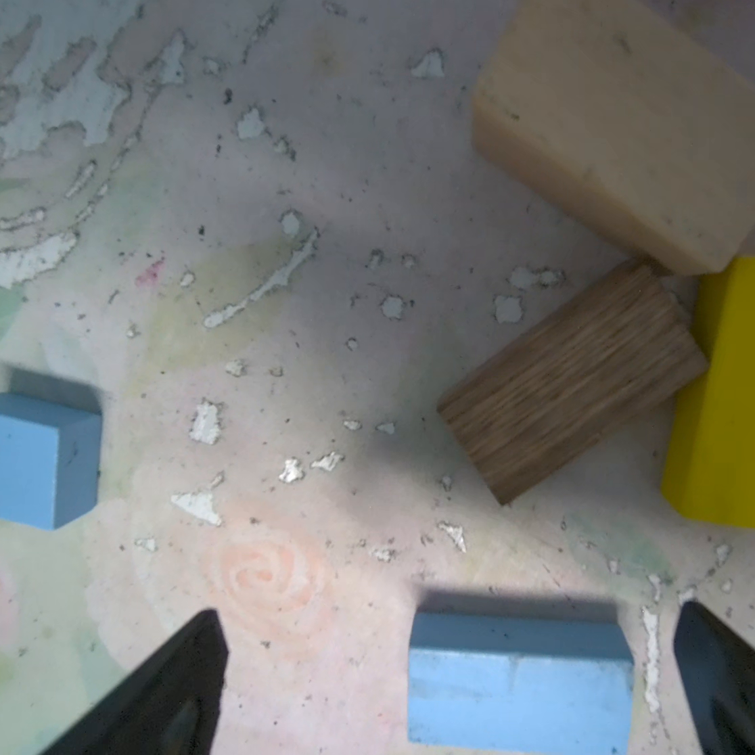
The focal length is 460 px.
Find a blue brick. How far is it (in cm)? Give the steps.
Pixel: (525, 685)
Edge pixels: (409, 679), (632, 691)
Size in the image = √((632 - 409)² + (691 - 679)²) = 223 px
Actual size ≈ 5.9 cm
Distance from the camera = focal length · actual size / size in the image = 460 · 5.9 / 223 = 12.2 cm
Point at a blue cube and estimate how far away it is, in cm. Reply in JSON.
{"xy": [24, 446], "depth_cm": 12.1}
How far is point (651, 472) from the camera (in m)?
0.125
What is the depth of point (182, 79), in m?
0.119
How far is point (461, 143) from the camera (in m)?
0.116
